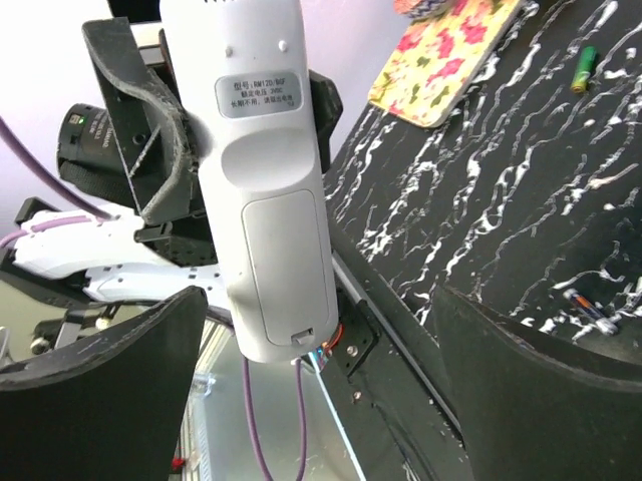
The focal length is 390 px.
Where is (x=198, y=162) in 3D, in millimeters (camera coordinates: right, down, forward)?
(-43, -28, 133)

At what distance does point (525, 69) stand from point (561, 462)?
476 millimetres

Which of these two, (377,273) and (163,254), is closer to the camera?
(163,254)

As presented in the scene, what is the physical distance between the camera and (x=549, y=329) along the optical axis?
32.8 centimetres

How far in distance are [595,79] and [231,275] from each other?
1.320 feet

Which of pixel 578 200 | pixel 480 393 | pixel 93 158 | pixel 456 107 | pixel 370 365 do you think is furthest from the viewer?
pixel 456 107

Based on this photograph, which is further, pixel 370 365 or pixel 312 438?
pixel 312 438

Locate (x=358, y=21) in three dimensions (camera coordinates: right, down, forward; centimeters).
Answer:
(5.7, -38.0, 66.3)

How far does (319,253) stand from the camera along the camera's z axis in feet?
0.491

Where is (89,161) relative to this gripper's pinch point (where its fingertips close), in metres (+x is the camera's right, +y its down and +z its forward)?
(-0.150, -0.073, 0.102)

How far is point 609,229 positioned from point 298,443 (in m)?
0.451

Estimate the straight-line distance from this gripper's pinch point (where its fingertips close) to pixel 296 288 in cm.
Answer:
1.0

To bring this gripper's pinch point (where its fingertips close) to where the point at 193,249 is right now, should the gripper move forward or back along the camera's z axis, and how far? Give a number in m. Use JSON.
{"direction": "forward", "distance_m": 0.175}

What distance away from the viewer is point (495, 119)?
0.454 meters

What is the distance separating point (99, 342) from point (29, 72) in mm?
669

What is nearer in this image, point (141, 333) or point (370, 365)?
point (141, 333)

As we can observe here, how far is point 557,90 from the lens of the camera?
396mm

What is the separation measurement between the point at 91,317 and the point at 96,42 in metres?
0.703

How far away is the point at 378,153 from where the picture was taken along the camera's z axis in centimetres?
62.7

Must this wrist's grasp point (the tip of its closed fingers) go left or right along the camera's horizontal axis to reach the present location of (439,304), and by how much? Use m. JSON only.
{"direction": "right", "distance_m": 0.043}

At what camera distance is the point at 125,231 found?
13.86 inches

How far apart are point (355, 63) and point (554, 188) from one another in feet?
1.495

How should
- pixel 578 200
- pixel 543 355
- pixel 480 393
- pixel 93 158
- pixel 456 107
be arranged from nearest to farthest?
pixel 543 355
pixel 480 393
pixel 93 158
pixel 578 200
pixel 456 107

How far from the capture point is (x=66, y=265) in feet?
1.326

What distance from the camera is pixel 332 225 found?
2.184 ft

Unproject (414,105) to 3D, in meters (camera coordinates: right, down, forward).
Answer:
(0.134, -0.207, 0.583)

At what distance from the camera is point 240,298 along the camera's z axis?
0.496 feet
